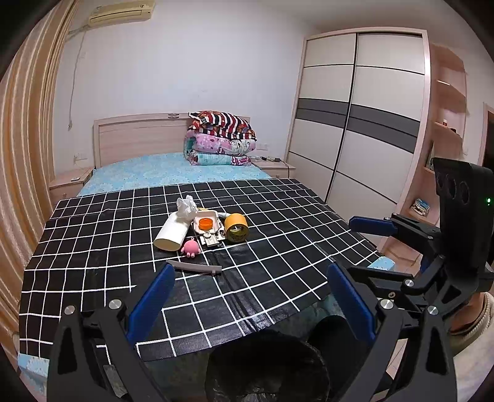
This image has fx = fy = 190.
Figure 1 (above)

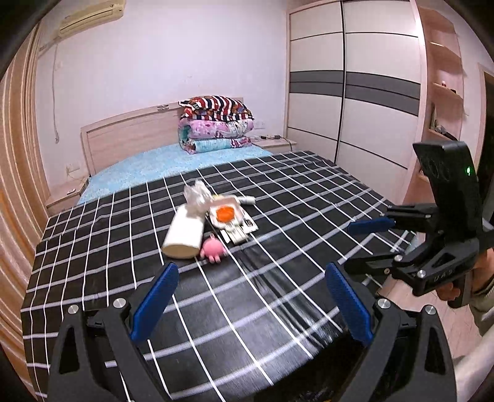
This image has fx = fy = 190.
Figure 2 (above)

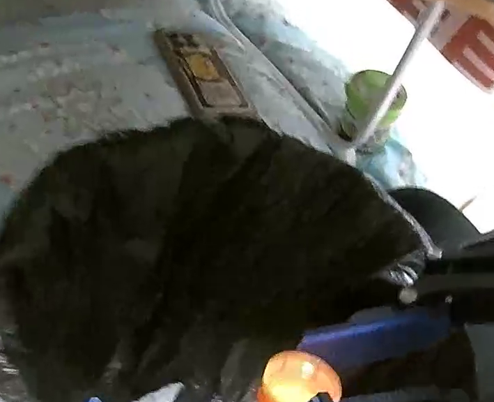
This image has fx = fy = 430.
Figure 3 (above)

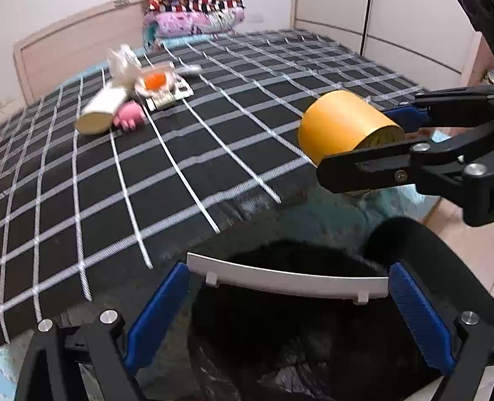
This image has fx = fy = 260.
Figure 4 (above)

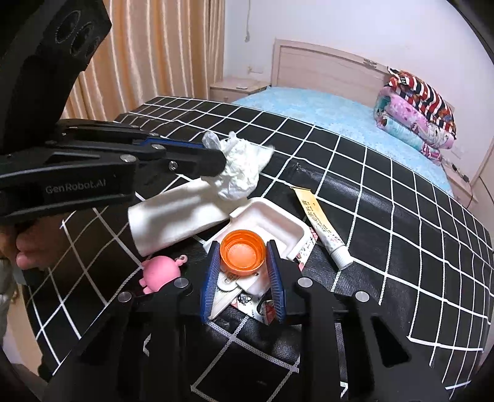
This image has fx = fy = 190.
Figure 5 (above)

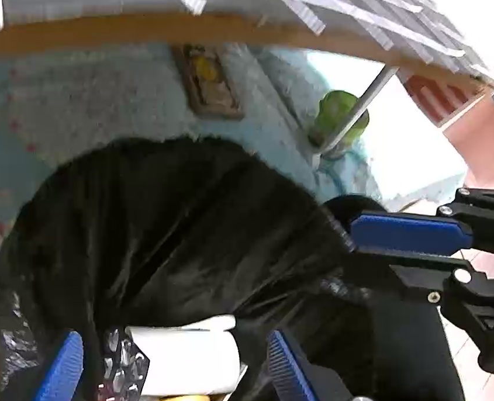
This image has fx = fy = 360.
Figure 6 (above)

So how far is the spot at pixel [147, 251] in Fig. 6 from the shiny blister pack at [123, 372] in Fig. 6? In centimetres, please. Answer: approximately 9.9 cm
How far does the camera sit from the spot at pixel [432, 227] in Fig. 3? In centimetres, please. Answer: approximately 35.5 cm
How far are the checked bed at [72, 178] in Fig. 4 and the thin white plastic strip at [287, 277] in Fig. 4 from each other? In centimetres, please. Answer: approximately 21.3 cm
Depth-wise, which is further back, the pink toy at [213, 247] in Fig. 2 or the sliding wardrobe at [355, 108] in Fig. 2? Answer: the sliding wardrobe
